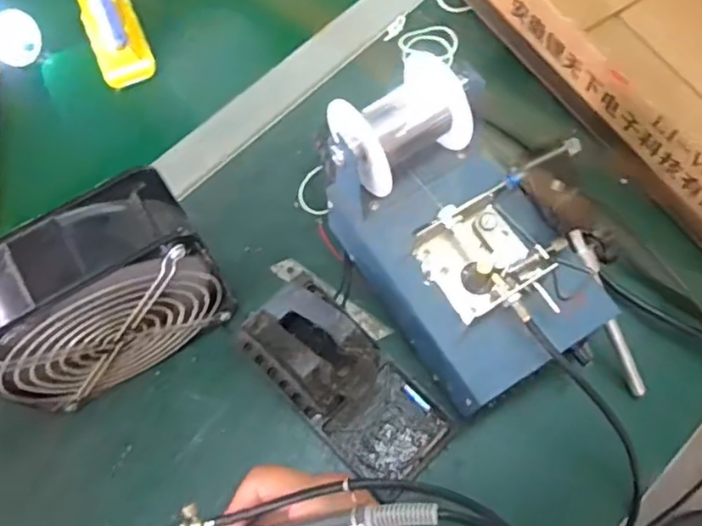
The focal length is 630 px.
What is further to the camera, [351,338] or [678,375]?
[678,375]

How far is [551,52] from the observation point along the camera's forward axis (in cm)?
50.6

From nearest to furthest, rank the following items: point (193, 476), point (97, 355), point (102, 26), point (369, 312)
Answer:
1. point (97, 355)
2. point (193, 476)
3. point (369, 312)
4. point (102, 26)

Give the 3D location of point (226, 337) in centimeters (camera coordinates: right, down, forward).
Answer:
(-9.2, 5.5, 46.4)

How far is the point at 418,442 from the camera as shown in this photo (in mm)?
432

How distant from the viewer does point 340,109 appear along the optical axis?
1.281ft

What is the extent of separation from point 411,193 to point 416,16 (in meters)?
0.231

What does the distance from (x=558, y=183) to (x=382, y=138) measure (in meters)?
0.121

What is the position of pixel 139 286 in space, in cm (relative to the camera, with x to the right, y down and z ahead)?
(-11.7, 1.3, 34.7)

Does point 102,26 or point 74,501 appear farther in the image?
point 102,26

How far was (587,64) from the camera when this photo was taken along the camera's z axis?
1.581 feet

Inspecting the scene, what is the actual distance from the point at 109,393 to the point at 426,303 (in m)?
0.237

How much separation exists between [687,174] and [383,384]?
26.2cm

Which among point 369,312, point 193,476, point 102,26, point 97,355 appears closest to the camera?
point 97,355

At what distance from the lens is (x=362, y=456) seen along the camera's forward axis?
428 millimetres

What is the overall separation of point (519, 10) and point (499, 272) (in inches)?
9.59

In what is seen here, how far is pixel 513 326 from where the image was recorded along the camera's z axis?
0.399m

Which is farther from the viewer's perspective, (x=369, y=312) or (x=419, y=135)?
(x=369, y=312)

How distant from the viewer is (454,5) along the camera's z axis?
0.583 metres

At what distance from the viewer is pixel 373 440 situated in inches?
17.06

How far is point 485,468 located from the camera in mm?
433

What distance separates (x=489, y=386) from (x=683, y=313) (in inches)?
7.22

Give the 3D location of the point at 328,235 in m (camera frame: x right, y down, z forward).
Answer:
(-0.018, -0.021, 0.495)
